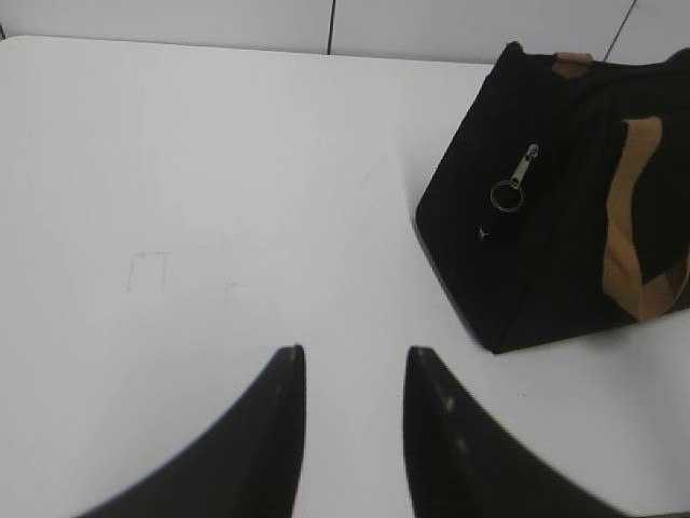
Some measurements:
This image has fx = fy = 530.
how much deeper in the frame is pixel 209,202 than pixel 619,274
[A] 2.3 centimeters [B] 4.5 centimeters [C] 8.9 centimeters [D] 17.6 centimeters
D
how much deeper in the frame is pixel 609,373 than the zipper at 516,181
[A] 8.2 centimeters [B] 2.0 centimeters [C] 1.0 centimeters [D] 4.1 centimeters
A
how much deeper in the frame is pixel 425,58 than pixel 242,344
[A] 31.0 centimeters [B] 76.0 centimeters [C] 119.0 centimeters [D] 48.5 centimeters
A
